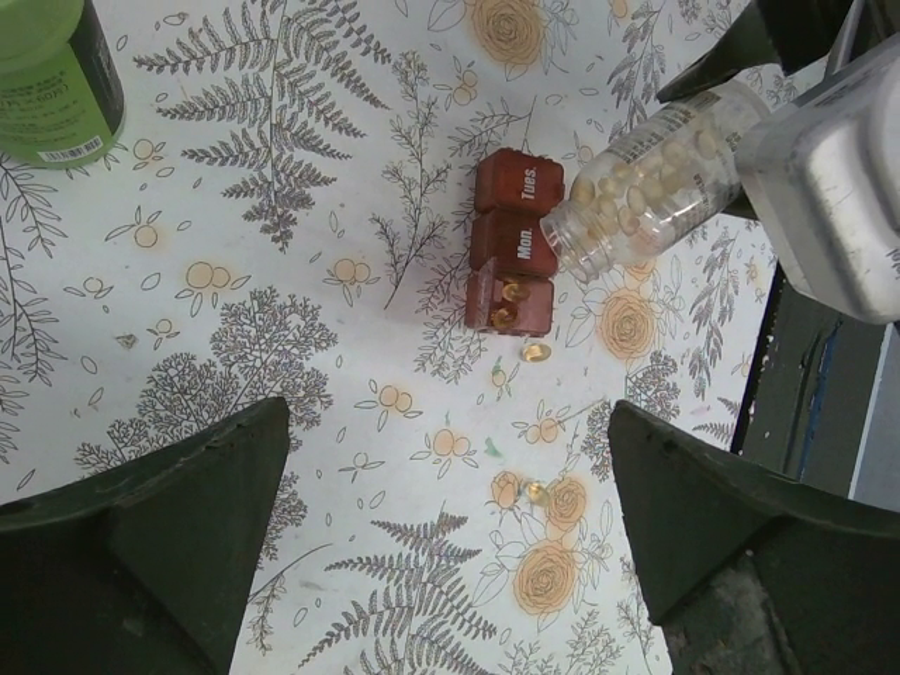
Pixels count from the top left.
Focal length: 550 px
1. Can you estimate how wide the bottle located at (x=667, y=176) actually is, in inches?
1.8 in.
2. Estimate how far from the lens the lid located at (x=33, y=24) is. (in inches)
4.7 in.
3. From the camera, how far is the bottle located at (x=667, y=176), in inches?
8.4 in.
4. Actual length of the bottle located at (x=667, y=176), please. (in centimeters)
9.8 cm.
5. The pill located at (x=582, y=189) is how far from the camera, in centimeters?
22.8 cm.
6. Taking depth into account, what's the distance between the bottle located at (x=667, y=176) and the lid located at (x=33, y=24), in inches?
7.9 in.
